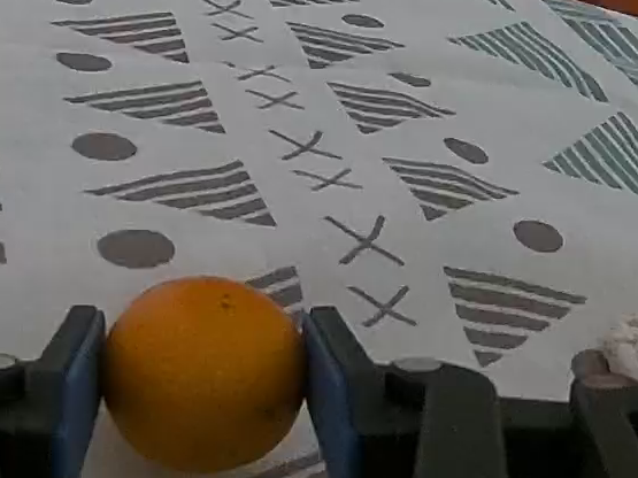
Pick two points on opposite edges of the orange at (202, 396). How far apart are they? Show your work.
Actual span ≈ 3.3 cm
Edge pixels: (202, 277), (202, 471)
Span in pixels = 471 − 277 = 194 px
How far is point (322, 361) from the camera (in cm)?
12.6
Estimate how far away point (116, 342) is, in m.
0.138
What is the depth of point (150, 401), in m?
0.131
